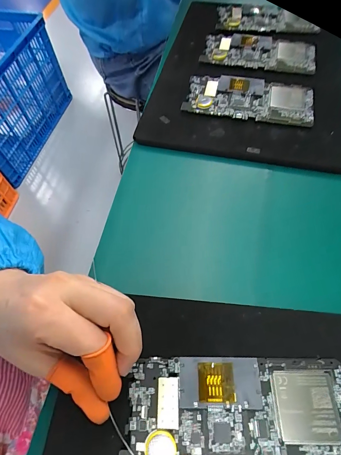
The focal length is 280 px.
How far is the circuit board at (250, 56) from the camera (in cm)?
37.8
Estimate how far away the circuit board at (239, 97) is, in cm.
33.8
